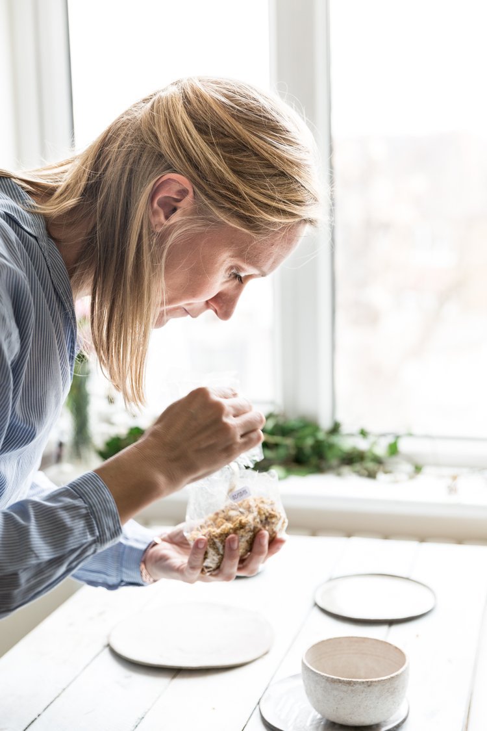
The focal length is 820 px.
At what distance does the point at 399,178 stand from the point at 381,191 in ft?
0.19

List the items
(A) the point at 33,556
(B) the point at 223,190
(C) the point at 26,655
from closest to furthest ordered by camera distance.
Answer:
(A) the point at 33,556 → (B) the point at 223,190 → (C) the point at 26,655

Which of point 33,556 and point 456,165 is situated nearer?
point 33,556

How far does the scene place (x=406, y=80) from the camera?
2115 mm

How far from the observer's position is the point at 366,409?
7.55 feet

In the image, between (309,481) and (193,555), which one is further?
(309,481)

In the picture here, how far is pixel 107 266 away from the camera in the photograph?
106 cm

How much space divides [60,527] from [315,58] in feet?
5.28

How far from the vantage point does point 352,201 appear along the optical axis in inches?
87.1

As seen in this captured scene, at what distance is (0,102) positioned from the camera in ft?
7.46

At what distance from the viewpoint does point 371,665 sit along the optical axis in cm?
105

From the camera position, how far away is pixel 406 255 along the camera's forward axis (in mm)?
2199

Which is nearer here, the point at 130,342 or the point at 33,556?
the point at 33,556

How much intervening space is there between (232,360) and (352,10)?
100 cm

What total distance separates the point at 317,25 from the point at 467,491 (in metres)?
1.23

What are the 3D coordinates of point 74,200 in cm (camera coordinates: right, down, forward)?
(-21, -21, 104)

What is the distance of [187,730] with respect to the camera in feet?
3.31

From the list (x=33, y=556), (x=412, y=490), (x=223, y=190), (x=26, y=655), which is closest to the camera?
(x=33, y=556)

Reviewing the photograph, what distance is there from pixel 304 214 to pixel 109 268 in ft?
0.86

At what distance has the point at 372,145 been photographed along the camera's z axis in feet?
7.13

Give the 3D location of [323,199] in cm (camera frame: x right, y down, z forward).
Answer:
(11, -23, 115)

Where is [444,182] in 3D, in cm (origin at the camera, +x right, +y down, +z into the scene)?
(52, -47, 214)

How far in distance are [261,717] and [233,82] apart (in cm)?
82
